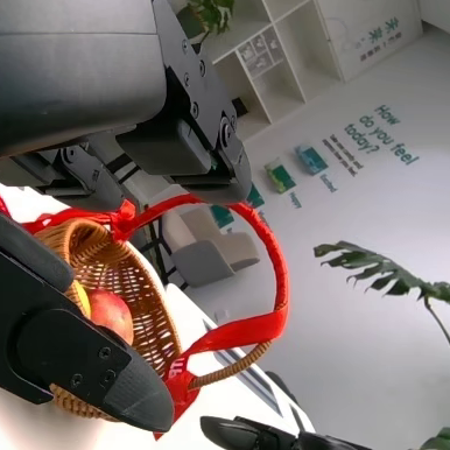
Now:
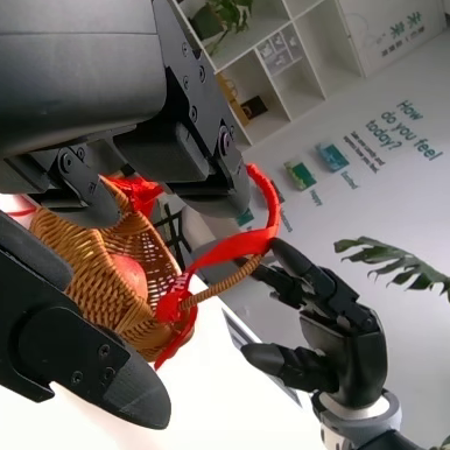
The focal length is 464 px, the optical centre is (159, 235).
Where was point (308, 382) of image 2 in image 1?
moved
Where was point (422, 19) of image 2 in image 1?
[399, 25]
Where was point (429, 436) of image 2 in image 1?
[405, 437]
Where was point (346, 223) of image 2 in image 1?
[325, 226]
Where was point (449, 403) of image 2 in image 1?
[424, 405]
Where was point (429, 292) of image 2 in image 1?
[406, 297]
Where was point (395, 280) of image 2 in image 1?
[374, 285]
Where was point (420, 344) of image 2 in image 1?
[396, 346]
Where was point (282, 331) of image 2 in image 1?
hidden
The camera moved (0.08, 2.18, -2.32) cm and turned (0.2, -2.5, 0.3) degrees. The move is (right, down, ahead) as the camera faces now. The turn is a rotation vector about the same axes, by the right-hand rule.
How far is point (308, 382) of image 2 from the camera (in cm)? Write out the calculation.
Match in image 1: it moved, so can't triangulate
Estimated depth ≈ 38.2 cm
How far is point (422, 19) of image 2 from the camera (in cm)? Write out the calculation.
Match in image 1: (399, 25)
Lens distortion: small
Corrected for the turn = (399, 25) rotated by (-0.2, 2.5, -0.3) degrees = (424, 21)
Disparity in x = 424 - 422 = 2 px, too small to triangulate
Estimated depth ≈ 354.1 cm
